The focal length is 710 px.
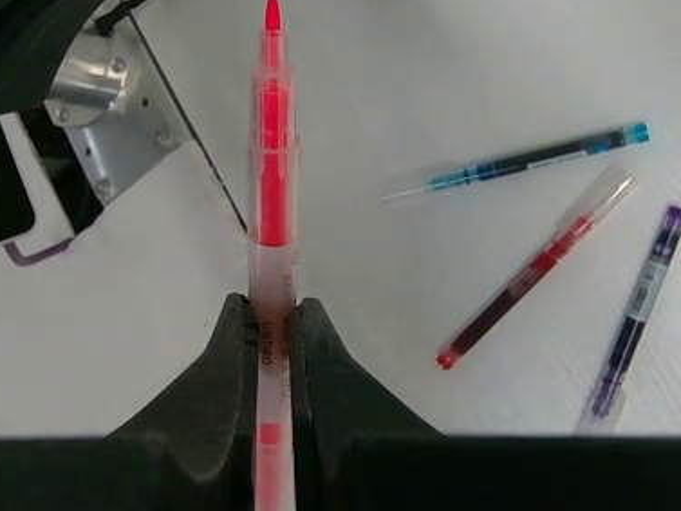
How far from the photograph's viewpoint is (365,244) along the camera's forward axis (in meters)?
0.42

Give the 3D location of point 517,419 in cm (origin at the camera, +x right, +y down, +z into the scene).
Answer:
(9.4, 8.7, 39.4)

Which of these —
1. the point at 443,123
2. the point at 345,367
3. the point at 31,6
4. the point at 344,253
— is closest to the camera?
the point at 345,367

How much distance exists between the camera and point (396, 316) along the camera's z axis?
1.365 feet

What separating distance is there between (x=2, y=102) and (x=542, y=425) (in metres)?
0.32

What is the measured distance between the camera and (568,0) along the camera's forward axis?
0.37m

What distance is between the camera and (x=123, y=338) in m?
0.49

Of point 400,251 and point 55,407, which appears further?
point 55,407

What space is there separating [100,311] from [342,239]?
0.633 ft

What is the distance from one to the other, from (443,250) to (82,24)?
0.28 meters

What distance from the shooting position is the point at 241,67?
444 mm

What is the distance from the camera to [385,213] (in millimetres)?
414

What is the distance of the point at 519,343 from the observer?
391 millimetres

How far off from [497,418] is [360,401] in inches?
12.81

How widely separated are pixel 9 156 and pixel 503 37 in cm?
27.2

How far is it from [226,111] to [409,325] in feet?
0.58

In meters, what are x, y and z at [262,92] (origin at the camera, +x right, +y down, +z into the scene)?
(-0.013, -0.028, 0.119)

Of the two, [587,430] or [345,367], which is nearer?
[345,367]

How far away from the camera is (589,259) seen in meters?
0.37

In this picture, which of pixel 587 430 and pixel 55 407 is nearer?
pixel 587 430

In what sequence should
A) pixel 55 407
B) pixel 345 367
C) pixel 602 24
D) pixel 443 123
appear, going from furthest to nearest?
pixel 55 407 > pixel 443 123 > pixel 602 24 > pixel 345 367

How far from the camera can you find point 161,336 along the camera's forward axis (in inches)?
18.86

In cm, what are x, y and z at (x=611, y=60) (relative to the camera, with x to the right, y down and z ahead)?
(13.6, -9.9, 36.2)
